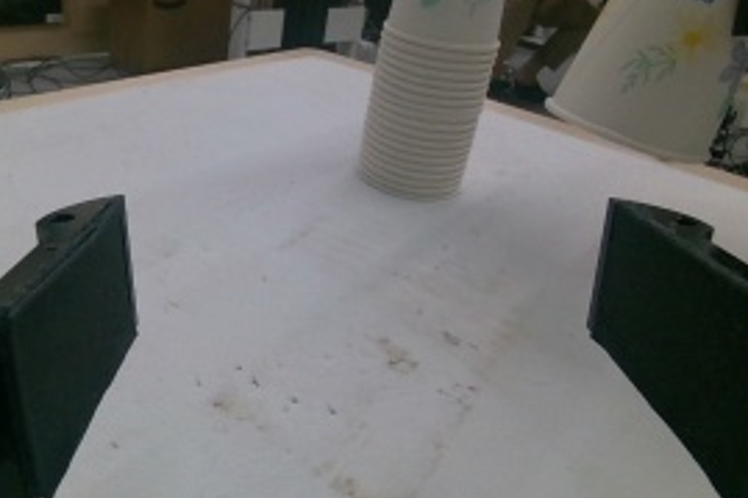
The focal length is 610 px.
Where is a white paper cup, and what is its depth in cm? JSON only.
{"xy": [649, 79], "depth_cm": 24.0}
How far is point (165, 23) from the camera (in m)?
2.58
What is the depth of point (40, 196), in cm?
32.6
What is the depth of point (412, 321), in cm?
27.4
